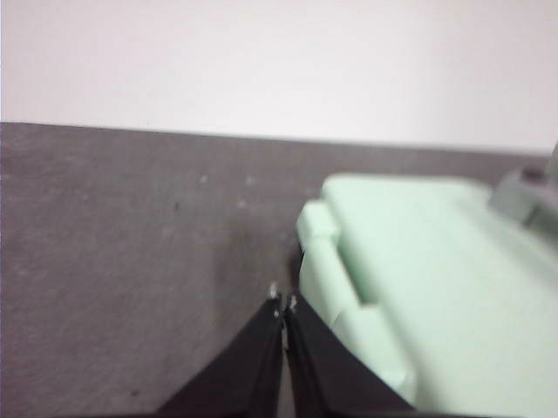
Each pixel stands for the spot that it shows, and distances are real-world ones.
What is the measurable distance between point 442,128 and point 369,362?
0.687m

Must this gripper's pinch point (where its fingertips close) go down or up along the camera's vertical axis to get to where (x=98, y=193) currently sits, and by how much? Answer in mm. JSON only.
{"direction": "up", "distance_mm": 48}

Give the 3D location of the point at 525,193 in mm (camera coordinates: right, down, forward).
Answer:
(175, -12, 291)

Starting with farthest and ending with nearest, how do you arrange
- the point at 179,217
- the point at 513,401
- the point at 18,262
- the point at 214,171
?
the point at 214,171 > the point at 179,217 > the point at 18,262 > the point at 513,401

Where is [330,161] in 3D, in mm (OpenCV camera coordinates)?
(74, -79, 646)

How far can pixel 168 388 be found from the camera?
0.815 ft

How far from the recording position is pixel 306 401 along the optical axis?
8.9 cm

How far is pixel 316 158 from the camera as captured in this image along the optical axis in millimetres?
651

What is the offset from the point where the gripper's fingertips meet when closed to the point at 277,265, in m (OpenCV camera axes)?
(-0.009, 0.023, 0.252)

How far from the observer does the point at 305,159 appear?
641 mm

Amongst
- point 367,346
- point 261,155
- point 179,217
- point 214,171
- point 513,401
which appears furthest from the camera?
point 261,155

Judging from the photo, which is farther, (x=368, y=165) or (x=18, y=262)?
(x=368, y=165)

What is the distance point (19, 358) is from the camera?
0.254 m

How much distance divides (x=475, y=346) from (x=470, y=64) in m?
0.673

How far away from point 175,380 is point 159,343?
0.111 ft

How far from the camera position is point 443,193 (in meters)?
0.350

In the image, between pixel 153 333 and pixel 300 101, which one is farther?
pixel 300 101

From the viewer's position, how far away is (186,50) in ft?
2.066

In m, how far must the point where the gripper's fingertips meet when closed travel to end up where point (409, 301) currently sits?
0.112

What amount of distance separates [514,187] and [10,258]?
41.4cm

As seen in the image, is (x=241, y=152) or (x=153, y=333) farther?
(x=241, y=152)

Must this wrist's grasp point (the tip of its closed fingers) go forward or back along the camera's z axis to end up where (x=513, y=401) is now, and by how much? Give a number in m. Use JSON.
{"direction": "forward", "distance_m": 0.039}

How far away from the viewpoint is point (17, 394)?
232 mm

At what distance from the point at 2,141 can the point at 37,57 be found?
138 millimetres

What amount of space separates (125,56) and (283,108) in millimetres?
267

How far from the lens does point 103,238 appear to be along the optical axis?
380 mm

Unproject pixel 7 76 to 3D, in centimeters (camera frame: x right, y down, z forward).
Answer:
(-42.1, -20.2, 59.9)
